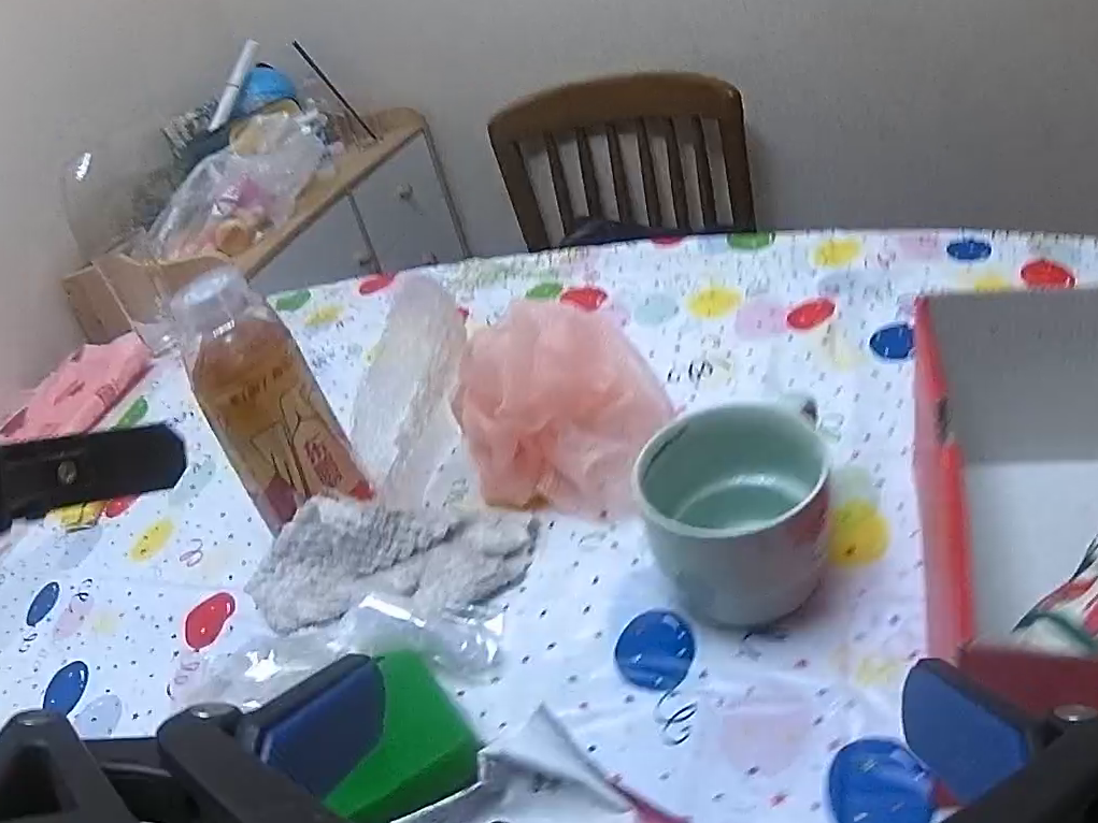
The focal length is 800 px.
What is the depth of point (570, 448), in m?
0.419
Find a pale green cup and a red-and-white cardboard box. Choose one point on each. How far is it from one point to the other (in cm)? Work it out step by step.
Pale green cup: pixel (732, 485), depth ≈ 38.0 cm
Red-and-white cardboard box: pixel (1031, 388), depth ≈ 36.2 cm
Difference across the image ≈ 15.6 cm
Depth difference = 38.0 − 36.2 = 1.8 cm
Straight-line distance = √(difference across the image² + depth difference²) = √(15.6² + 1.8²) = 15.7 cm
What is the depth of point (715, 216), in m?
1.229
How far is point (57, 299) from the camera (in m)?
0.866
